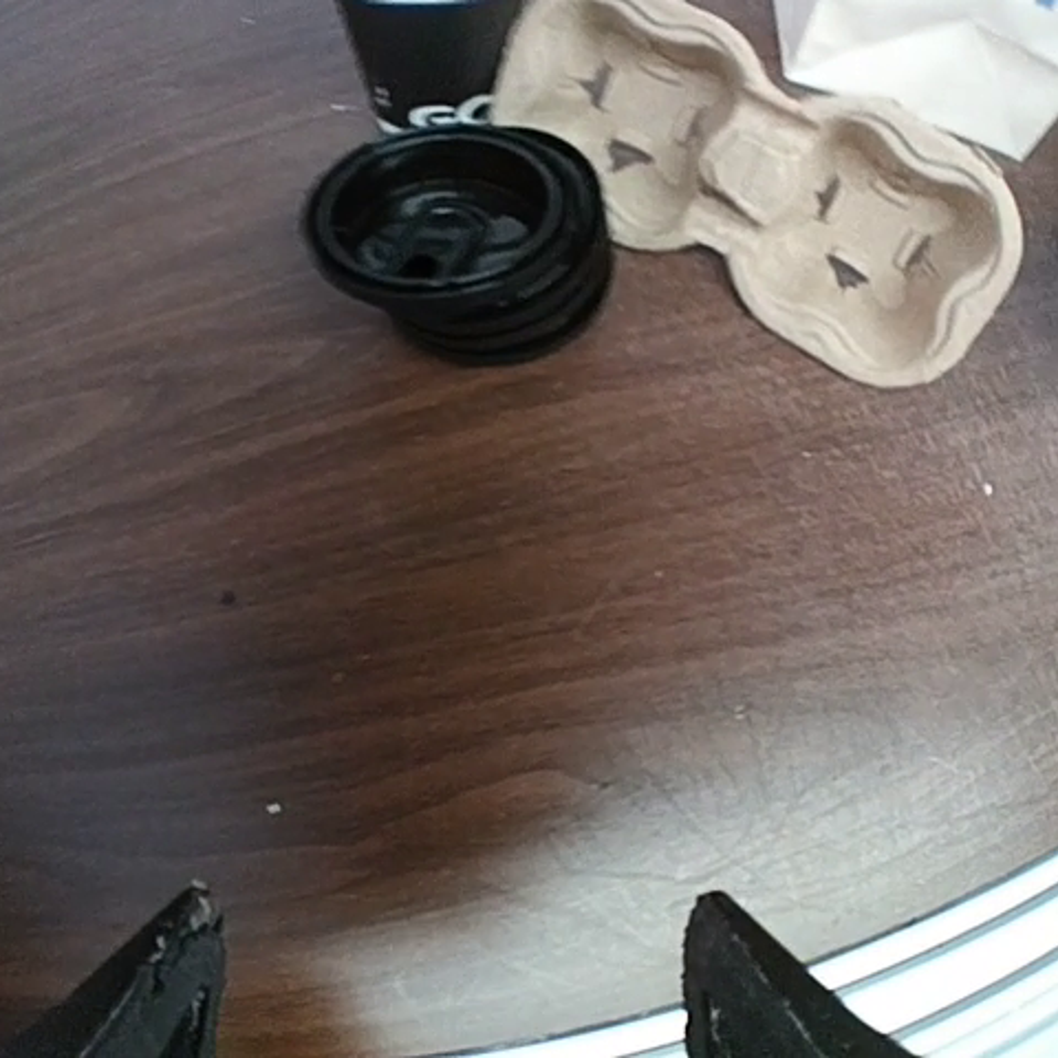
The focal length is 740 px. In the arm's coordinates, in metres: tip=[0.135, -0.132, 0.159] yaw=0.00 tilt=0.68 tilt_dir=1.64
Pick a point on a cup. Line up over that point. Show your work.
Cup: at (430, 54)
Where the gripper would land: (477, 821)
Offset right in the image: about -0.015 m
Offset up in the image: about 0.275 m
Image right, in the arm's axes = (cos(yaw), sin(yaw)) = (cos(0.00), sin(0.00)) = (1.000, 0.000)
Image up, in the arm's axes = (-sin(yaw), cos(yaw)) = (0.000, 1.000)
Move = offset right * image right + offset up * image up = -0.015 * (1.000, 0.000) + 0.275 * (0.000, 1.000) = (-0.015, 0.275) m
New position = tip + move = (0.135, -0.132) + (-0.015, 0.275) = (0.120, 0.143) m
Length of the move = sqrt((-0.015)^2 + 0.275^2) = 0.275 m
Lined up to begin with (within 0.02 m)? 0.275 >= 0.02, so no
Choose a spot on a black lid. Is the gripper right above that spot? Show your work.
Black lid: at (459, 230)
Where the gripper would land: (477, 821)
Offset right in the image: about -0.005 m
Offset up in the image: about 0.194 m
Image right, in the arm's axes = (cos(yaw), sin(yaw)) = (cos(0.00), sin(0.00)) = (1.000, 0.000)
Image up, in the arm's axes = (-sin(yaw), cos(yaw)) = (0.000, 1.000)
Move = offset right * image right + offset up * image up = -0.005 * (1.000, 0.000) + 0.194 * (0.000, 1.000) = (-0.005, 0.194) m
New position = tip + move = (0.135, -0.132) + (-0.005, 0.194) = (0.130, 0.062) m
Length of the move = sqrt((-0.005)^2 + 0.194^2) = 0.194 m
Lined up (within 0.02 m)? 0.194 >= 0.02, so no
